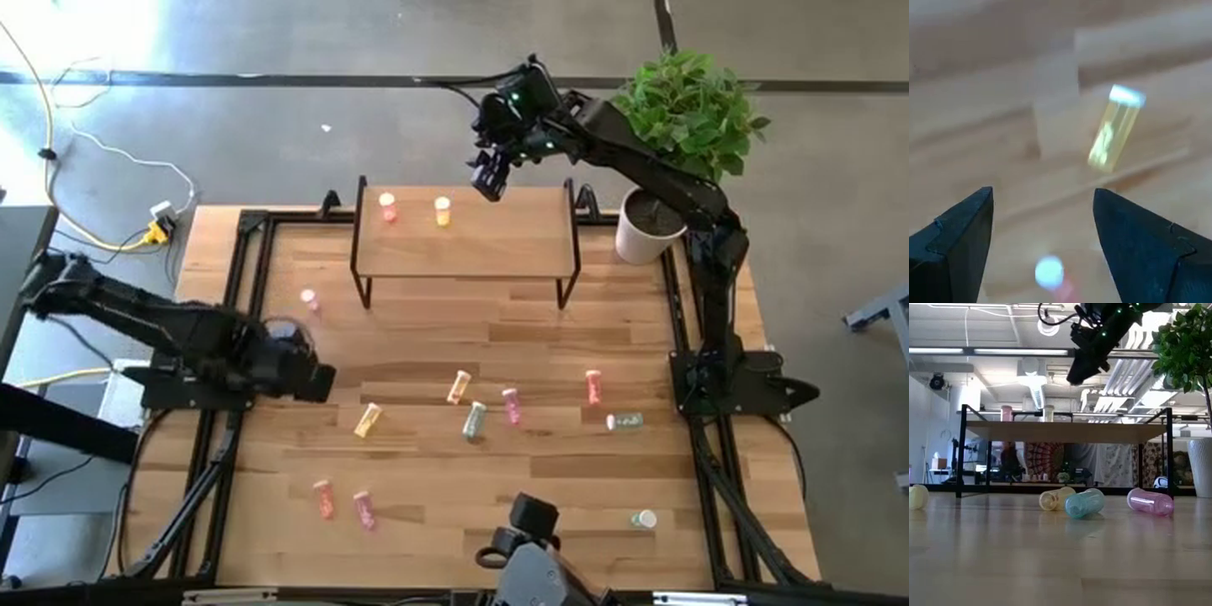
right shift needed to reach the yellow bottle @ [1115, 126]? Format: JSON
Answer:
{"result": true}
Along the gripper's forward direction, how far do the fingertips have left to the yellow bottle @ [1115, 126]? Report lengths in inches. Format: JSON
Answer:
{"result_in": 5.6}
